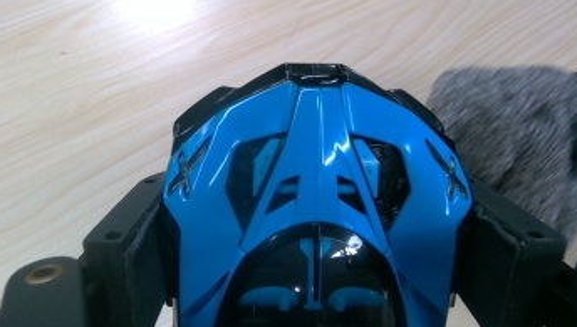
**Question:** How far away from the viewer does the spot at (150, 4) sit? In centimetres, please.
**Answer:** 28.4

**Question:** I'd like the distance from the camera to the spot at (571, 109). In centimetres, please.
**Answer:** 15.9

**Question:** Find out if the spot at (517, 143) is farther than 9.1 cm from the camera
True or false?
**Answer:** true

